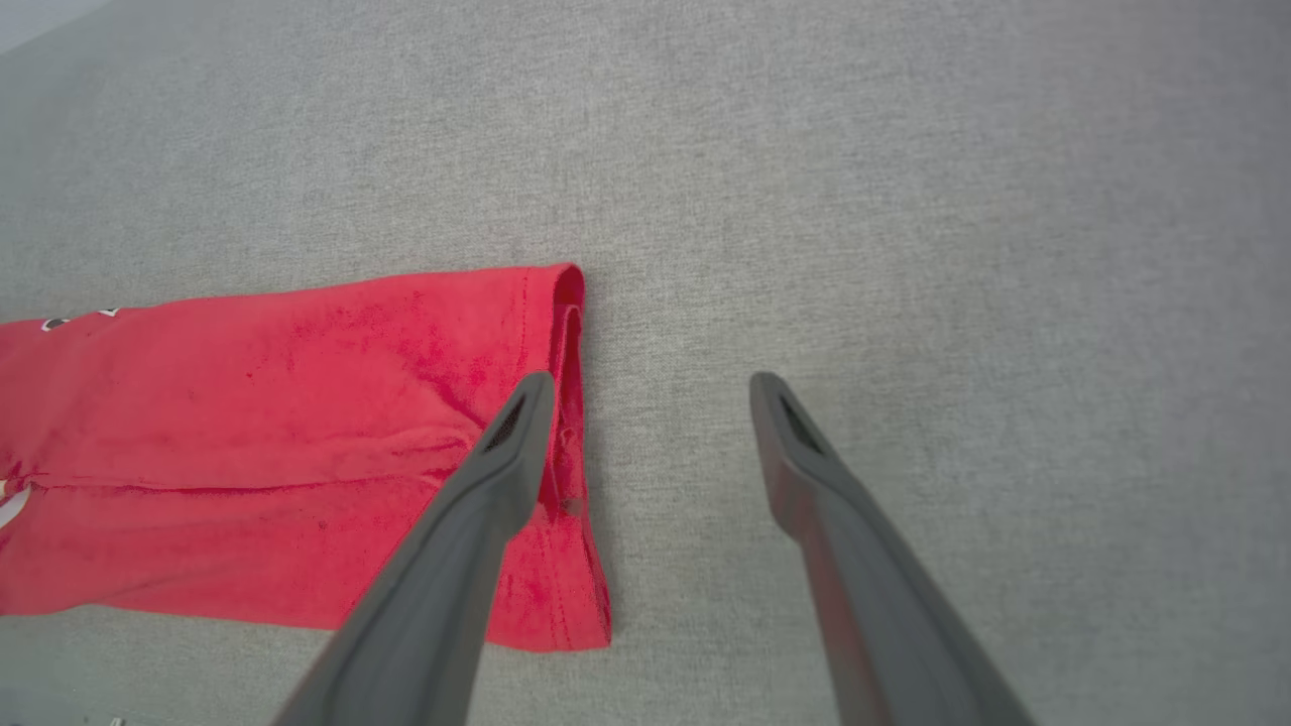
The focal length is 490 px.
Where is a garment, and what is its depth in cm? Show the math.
Location: (239, 432)
Edge pixels: (285, 293), (305, 626)
Apparent size = √((305 - 285)² + (626 - 293)²) = 334 px
Physical size ≈ 13.9 cm
Distance from the camera = focal length · physical size / apparent size = 490 · 13.9 / 334 = 20.4 cm
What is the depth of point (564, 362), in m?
0.175
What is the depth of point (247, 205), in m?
0.235
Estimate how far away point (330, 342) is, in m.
0.196
